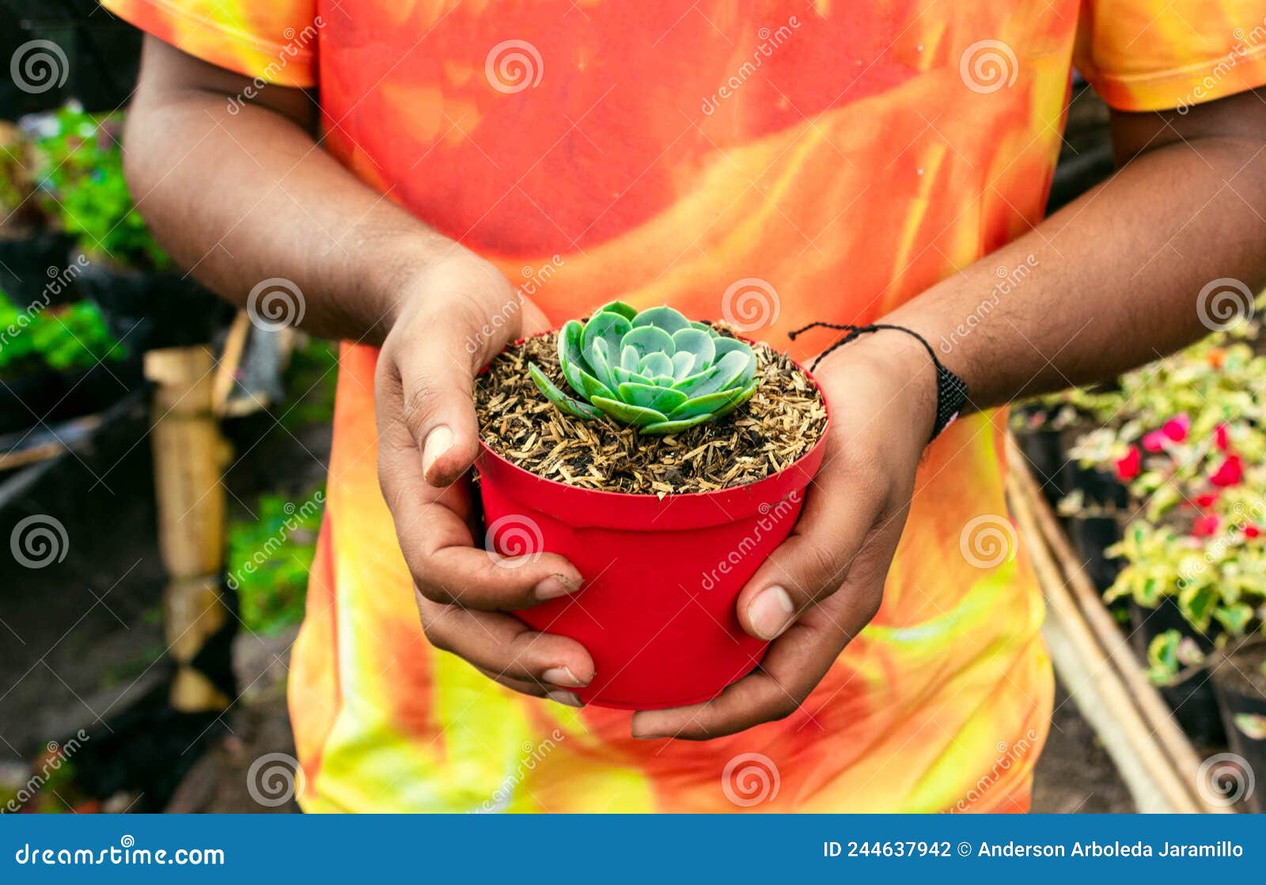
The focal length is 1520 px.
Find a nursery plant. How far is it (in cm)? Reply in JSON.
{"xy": [646, 488], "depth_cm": 56.5}
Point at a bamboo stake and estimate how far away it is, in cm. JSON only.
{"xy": [189, 514], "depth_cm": 120.3}
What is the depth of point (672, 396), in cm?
56.4
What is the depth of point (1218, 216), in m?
0.642
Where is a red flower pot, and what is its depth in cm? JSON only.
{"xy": [649, 574], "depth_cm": 57.5}
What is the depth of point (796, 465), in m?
0.562
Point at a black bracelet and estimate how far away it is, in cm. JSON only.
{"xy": [943, 375], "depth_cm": 62.2}
